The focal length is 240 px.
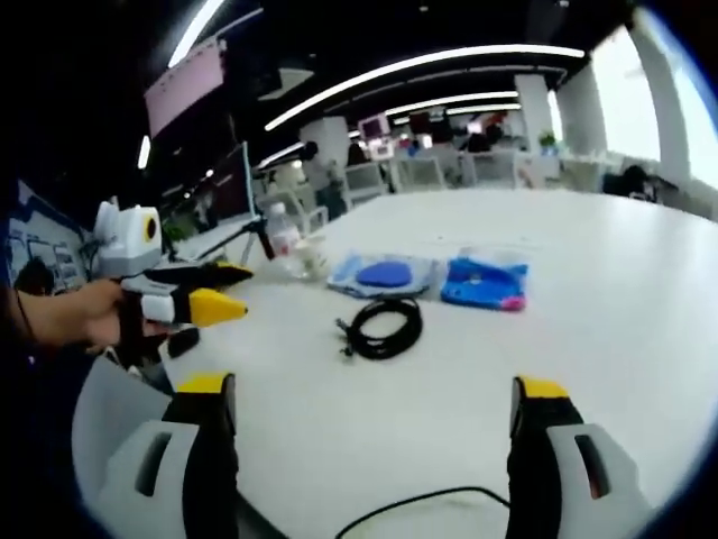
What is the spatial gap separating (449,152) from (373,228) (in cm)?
181.5

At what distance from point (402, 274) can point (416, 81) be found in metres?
5.58

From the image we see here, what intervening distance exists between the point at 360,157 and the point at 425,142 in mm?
1034

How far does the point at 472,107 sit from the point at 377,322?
236.98 inches

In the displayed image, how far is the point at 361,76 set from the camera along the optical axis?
3081 mm

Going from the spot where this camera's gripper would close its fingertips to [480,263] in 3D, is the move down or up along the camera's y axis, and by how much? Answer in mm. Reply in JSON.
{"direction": "up", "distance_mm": 71}

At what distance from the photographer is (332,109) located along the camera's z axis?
453.4 cm

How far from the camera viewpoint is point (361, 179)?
284.2 cm

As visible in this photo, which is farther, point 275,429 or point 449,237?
point 449,237

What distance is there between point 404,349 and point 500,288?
0.17m

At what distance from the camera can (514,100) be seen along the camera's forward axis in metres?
3.62

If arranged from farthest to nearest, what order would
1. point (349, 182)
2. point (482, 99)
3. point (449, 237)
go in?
point (482, 99), point (349, 182), point (449, 237)

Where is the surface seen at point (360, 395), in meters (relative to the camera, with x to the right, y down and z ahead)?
(-0.010, 0.135, 0.238)

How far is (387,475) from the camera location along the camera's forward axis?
0.15 m

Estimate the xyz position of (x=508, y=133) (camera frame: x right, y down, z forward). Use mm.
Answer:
(3209, -3251, 4119)

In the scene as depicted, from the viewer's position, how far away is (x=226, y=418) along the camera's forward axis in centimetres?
6.5

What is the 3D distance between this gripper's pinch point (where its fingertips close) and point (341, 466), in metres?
0.13

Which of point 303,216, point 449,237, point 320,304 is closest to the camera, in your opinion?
point 320,304

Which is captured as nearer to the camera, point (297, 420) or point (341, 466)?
point (341, 466)

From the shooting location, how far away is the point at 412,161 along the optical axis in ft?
7.55

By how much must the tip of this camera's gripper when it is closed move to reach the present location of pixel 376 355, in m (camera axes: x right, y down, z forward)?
(-0.004, 0.045, 0.151)

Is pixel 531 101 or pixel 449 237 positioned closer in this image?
pixel 449 237

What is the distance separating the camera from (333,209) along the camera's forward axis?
131.09 inches

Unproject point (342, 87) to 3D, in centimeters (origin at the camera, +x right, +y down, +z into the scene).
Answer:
(-50.3, -340.8, 335.4)

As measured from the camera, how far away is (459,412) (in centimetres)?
18.9

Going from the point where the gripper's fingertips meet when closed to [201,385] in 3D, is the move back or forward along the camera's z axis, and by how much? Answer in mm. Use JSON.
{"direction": "back", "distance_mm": 53}

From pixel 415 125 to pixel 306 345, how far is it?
11.489ft
